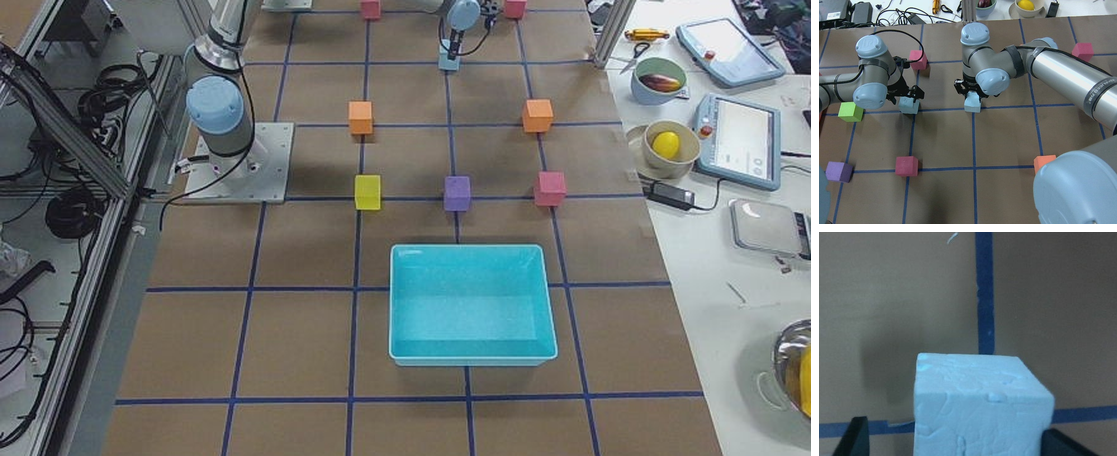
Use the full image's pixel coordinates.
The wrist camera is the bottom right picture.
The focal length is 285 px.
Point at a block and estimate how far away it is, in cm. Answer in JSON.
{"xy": [982, 410], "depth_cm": 12.0}
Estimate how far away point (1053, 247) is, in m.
0.164
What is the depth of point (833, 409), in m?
0.181
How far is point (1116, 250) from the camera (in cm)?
16.5
